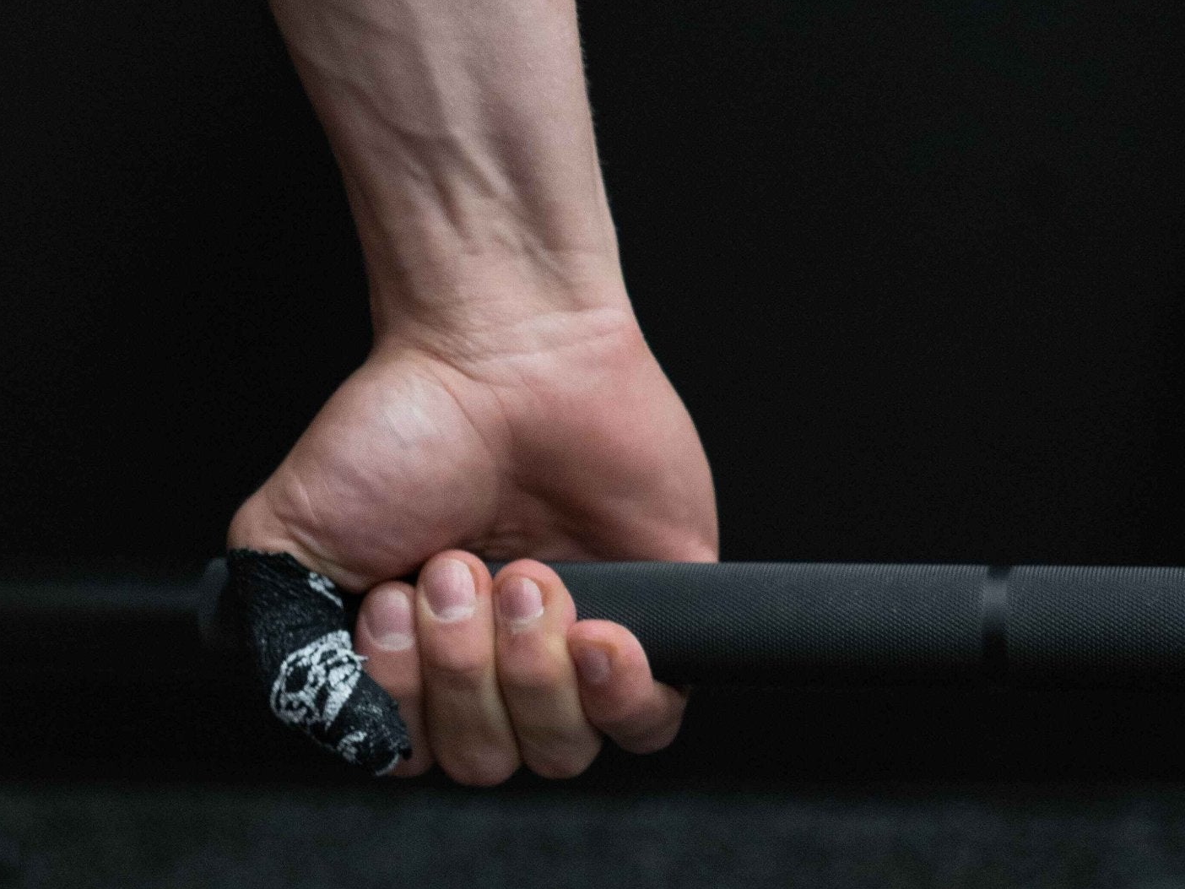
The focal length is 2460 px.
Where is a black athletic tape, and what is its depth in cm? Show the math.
Location: (312, 658)
Edge pixels: (235, 549), (388, 770)
Size in pixels = √((388 - 235)² + (770 - 549)²) = 269 px
Actual size ≈ 6.3 cm
Distance from the camera = focal length · actual size / size in pixels = 2460 · 6.3 / 269 = 57.6 cm
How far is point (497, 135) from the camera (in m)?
0.606
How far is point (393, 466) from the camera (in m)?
0.608
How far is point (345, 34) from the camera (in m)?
0.600
